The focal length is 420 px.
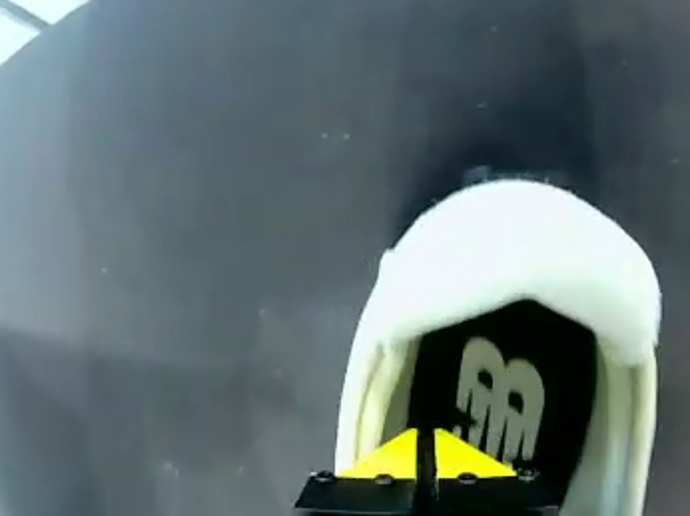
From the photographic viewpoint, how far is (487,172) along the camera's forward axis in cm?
17.0

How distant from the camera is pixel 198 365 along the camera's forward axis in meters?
0.210

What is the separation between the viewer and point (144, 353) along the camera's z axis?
224mm

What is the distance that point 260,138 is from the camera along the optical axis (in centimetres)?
20.7

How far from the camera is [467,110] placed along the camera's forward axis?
0.572 ft

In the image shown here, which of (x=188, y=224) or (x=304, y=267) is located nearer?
(x=304, y=267)

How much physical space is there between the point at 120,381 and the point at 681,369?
0.304 meters

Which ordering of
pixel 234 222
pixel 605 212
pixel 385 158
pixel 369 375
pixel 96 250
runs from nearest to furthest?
pixel 369 375, pixel 605 212, pixel 385 158, pixel 234 222, pixel 96 250

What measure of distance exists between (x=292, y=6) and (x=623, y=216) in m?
0.205

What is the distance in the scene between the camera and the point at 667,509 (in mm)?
130

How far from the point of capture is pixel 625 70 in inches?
5.96

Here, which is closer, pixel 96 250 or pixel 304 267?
pixel 304 267

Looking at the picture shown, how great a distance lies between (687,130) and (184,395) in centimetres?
28.9

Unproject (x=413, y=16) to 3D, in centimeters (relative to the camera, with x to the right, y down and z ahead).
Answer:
(2.9, -12.2, 18.6)

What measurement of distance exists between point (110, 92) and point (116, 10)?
0.089 meters

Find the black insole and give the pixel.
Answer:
(517, 379)

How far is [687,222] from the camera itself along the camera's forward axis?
0.139 metres

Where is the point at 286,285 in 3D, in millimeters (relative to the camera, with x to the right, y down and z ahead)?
(-28, 13, 196)
